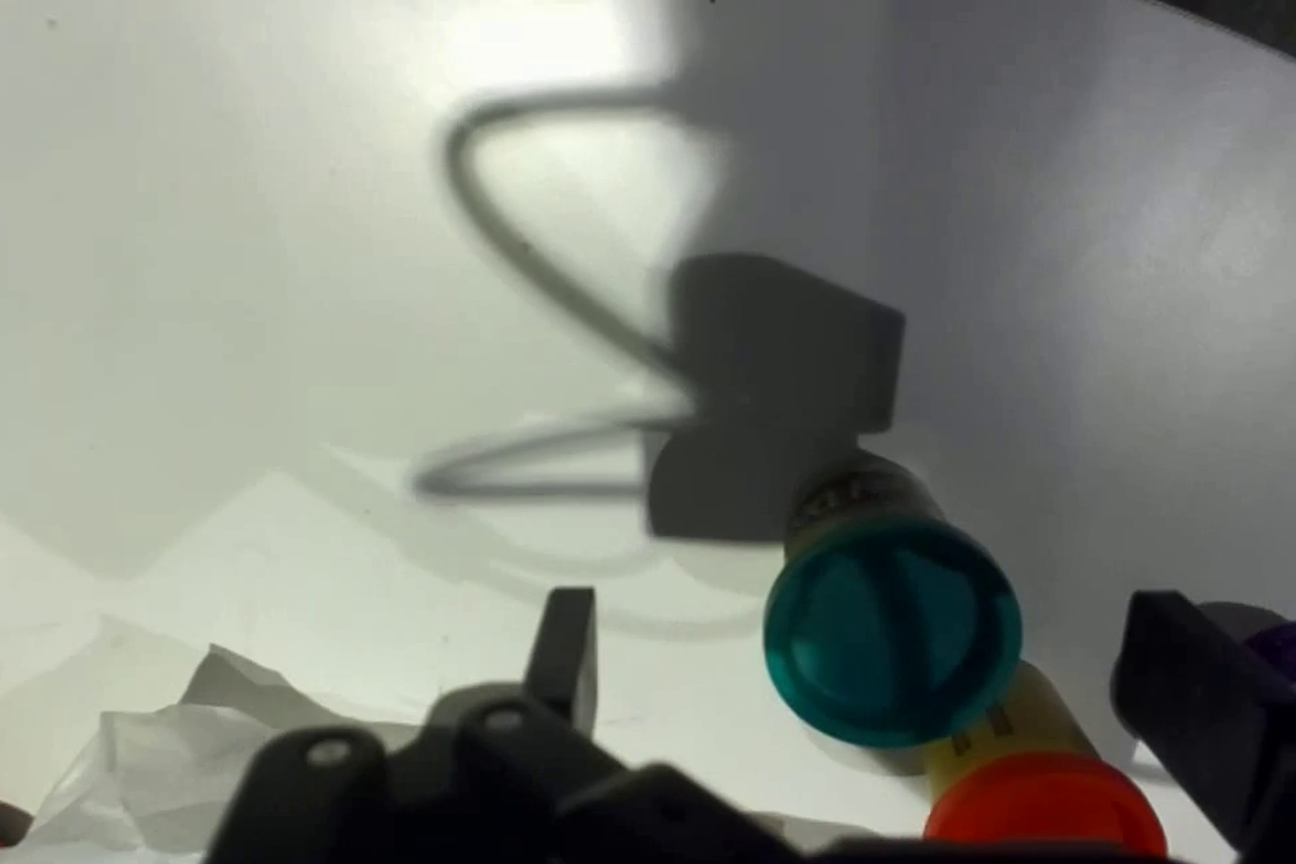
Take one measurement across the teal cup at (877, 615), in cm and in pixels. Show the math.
Physical size ≈ 5.1 cm
Endpoints: (787, 703), (963, 534)
Size in pixels = √((963 − 787)² + (703 − 534)²) = 244 px
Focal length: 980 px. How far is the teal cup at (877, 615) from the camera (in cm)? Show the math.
Depth = focal length × physical size ÷ size in pixels = 980 × 5.1 ÷ 244 = 20.5 cm
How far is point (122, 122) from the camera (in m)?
0.22
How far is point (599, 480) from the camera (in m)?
0.25
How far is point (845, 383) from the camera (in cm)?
23.3
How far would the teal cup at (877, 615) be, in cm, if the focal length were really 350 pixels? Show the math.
Depth = focal length × physical size ÷ size in pixels = 350 × 5.1 ÷ 244 = 7.3 cm
